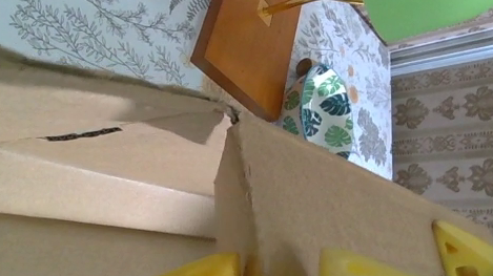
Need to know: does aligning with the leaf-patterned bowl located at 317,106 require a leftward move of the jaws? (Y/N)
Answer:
N
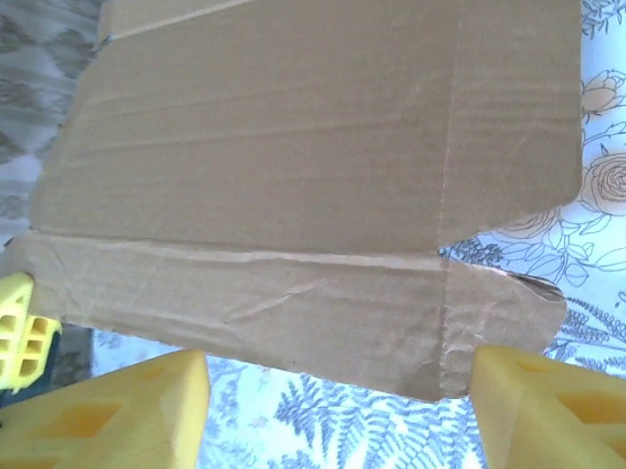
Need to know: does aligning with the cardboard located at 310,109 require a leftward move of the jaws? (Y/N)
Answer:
Y
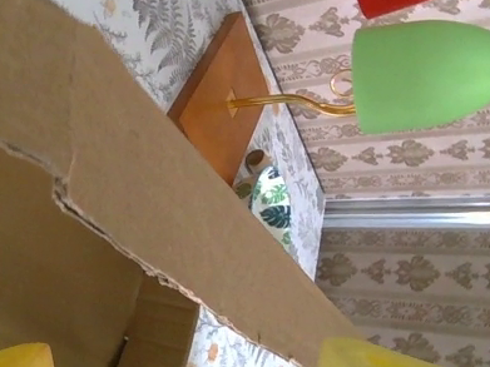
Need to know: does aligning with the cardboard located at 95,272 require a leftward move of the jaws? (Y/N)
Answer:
Y
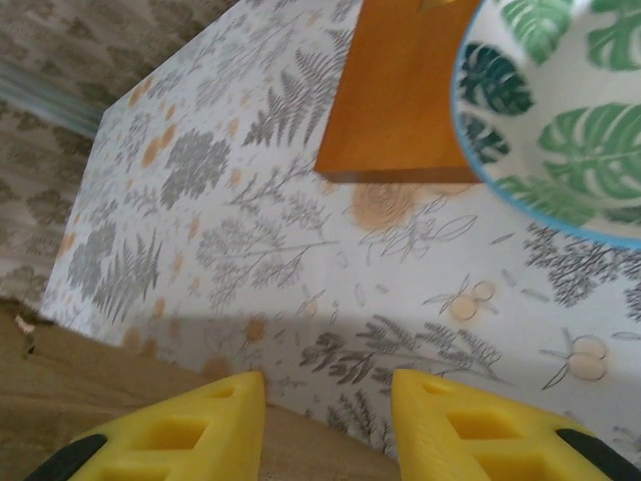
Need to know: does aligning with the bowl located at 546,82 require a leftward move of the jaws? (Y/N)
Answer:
N
